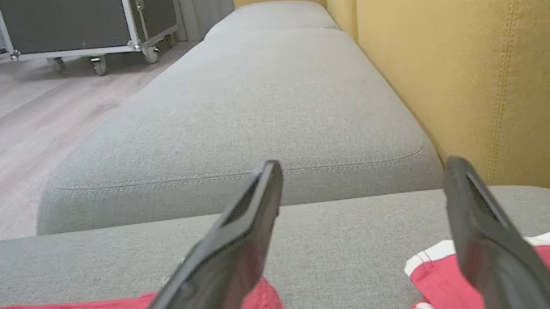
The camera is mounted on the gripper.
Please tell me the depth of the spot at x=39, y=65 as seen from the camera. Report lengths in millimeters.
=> 3052 mm
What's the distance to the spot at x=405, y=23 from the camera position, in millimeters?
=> 765 mm
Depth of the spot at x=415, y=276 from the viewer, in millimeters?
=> 229 mm
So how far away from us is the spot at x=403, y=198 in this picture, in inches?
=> 15.5 in
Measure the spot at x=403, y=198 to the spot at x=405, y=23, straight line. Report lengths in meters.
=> 0.503 m
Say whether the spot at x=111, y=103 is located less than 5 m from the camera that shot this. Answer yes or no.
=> Yes
